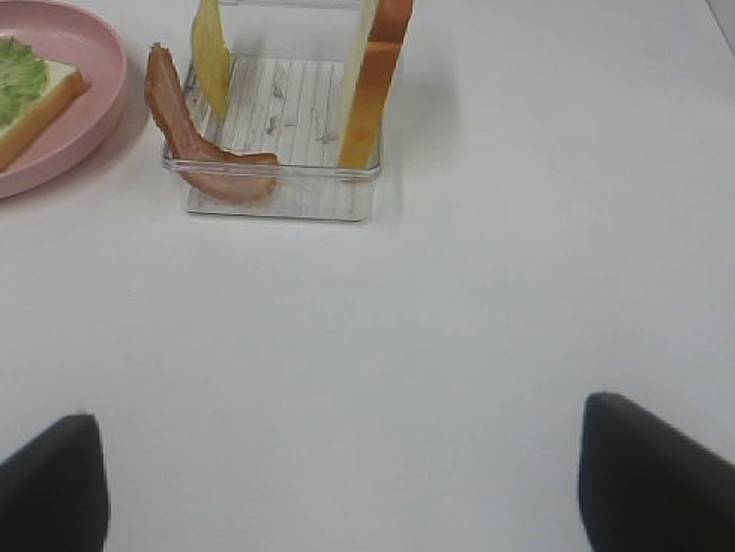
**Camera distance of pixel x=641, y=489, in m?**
0.101 meters.

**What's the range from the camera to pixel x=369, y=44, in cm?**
Somewhere near 42.4 centimeters.

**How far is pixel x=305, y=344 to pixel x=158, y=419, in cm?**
Best guess: 8.8 centimeters.

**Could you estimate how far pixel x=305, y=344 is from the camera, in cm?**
Roughly 42.0 centimeters.

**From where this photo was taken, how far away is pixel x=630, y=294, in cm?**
45.4 centimeters.

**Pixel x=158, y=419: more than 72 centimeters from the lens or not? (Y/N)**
N.

